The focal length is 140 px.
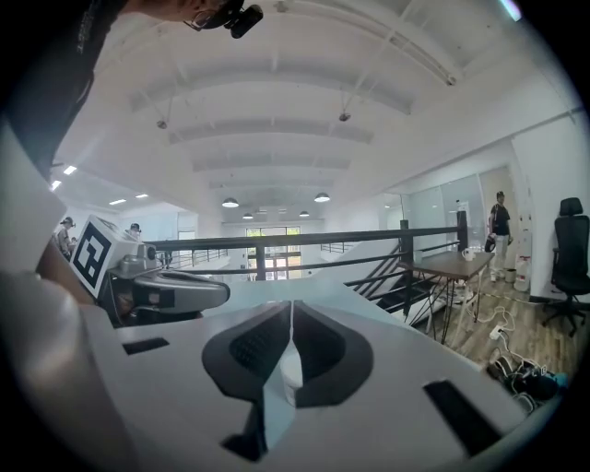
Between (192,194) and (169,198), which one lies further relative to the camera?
(192,194)

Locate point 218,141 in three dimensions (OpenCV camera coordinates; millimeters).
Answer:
(-2070, -2493, 3094)

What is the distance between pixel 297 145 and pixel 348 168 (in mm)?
2114

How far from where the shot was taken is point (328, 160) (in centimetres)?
437.7

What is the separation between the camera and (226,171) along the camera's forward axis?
171.25 inches

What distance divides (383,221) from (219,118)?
506.4cm

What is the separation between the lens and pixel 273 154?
397.8 cm

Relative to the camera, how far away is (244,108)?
2.256 metres

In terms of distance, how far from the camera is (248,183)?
16.973 feet

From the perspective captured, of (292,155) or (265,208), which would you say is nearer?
(292,155)

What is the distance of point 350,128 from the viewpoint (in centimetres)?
287.2

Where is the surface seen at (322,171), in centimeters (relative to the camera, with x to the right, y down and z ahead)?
(99.0, -231.3, 485.7)

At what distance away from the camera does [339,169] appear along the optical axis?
4.558 meters

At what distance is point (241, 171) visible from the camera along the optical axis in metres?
4.475

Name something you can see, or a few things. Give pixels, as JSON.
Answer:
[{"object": "container", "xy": [288, 371]}]

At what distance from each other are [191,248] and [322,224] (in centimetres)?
650.6

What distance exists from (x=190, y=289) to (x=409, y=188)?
520.6 centimetres

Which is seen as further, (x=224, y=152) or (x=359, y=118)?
(x=224, y=152)
